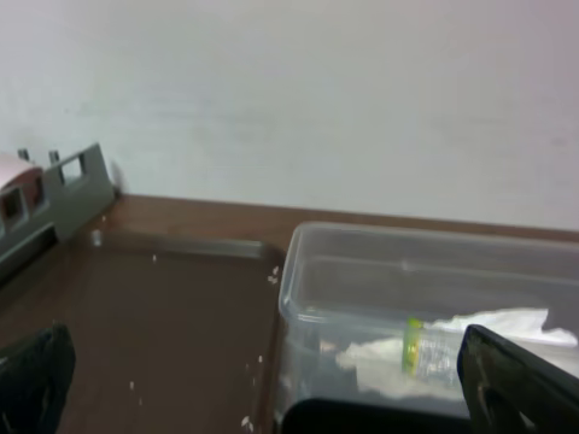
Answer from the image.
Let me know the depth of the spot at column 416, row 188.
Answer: around 601mm
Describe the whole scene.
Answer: A dark brown surface with some pale specks on it stands against a plain, light-coloured wall. On the right is a see-through container with crumpled white material and something yellow-green inside, and on the left is part of a grey object with rectangular openings. Black gripper parts show at the lower left and lower right.
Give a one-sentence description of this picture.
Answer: A clear bin holding crumpled white material and an item with a yellow-green part sits on a dark brown surface in front of a pale wall, with dark gripper fingers at the edges of the view.
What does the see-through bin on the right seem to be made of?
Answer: Clear plastic
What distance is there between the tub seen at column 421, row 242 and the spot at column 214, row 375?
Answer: around 209mm
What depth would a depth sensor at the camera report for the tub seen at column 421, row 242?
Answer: around 349mm
